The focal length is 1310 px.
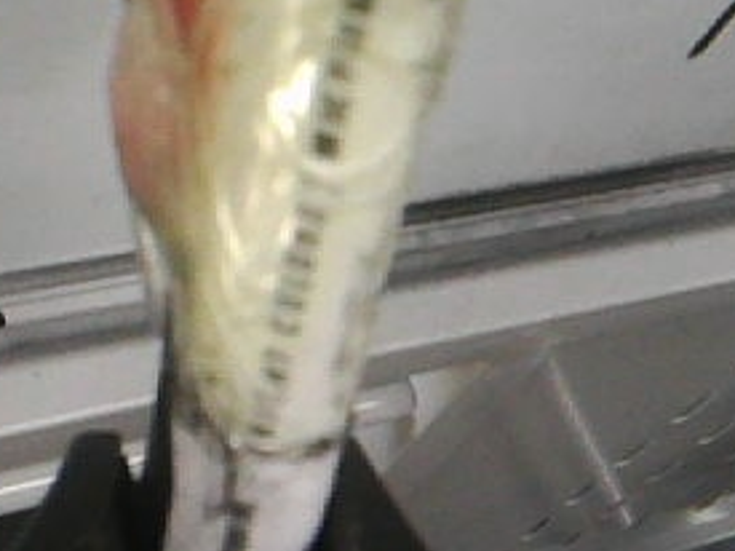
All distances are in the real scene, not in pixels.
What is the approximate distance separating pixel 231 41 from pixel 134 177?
0.57 inches

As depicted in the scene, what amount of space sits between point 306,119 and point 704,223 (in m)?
0.242

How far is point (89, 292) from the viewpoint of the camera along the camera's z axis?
0.650 ft

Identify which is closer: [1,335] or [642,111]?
[1,335]

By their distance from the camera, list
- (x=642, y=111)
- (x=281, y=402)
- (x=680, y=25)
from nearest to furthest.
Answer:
(x=281, y=402), (x=680, y=25), (x=642, y=111)

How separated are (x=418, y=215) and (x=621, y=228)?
0.050 meters

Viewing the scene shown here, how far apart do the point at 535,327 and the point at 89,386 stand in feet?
0.323

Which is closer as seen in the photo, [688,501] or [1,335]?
[1,335]

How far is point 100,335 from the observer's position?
0.217 metres

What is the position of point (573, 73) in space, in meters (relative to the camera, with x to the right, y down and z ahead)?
(0.030, -0.030, 0.196)

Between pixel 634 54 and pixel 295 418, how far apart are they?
13.0 centimetres

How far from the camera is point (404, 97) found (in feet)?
0.235

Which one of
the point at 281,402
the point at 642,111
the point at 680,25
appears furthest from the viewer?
the point at 642,111

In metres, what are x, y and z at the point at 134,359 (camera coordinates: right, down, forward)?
(-0.043, 0.016, 0.244)

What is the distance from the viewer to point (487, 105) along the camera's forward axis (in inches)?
7.73

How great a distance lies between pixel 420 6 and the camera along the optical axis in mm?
70

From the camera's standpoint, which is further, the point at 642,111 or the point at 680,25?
the point at 642,111

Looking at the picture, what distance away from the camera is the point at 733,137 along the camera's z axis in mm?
245

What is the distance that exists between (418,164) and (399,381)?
0.303 feet

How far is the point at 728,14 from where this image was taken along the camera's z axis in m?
0.198

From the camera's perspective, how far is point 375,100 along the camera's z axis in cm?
7.1

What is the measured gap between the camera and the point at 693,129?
0.234 meters

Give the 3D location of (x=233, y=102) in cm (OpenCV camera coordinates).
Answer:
(-0.7, -0.9, 7.2)
